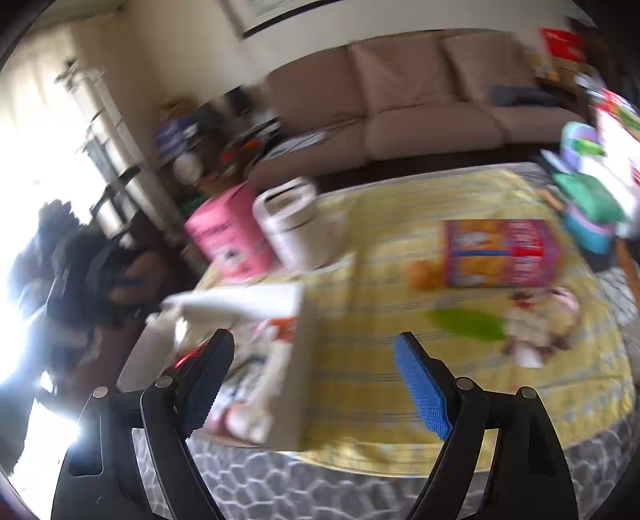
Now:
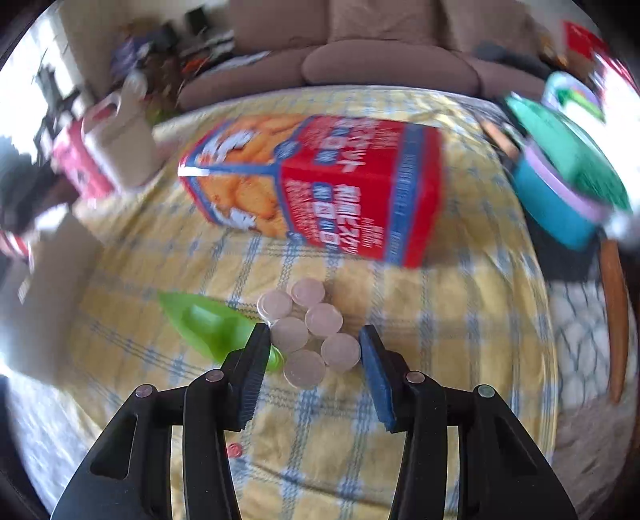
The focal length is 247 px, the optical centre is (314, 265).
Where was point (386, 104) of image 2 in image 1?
[482, 188]
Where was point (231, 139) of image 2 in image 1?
[474, 236]
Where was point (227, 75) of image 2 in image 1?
[298, 156]
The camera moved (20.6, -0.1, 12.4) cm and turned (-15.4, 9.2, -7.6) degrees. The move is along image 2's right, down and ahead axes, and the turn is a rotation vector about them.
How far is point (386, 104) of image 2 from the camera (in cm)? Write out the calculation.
Match in image 1: (482, 188)
Lens distortion: too large to triangulate
Depth by eye ~ 27.8 cm
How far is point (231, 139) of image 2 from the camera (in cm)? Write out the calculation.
Match in image 1: (474, 236)
Lens distortion: too large to triangulate
Depth by eye ~ 13.2 cm
